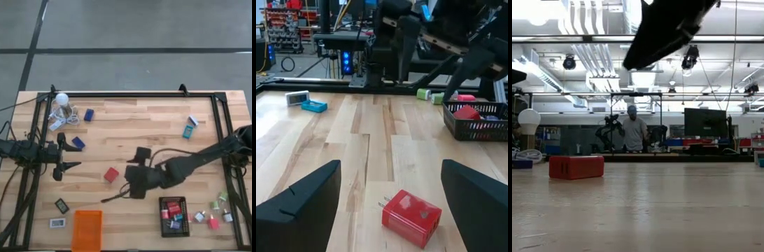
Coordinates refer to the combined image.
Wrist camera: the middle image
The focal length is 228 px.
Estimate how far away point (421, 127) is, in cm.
51.0
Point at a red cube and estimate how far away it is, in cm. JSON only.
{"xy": [411, 211], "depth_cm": 25.4}
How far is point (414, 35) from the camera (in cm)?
27.2
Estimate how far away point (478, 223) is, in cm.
7.7
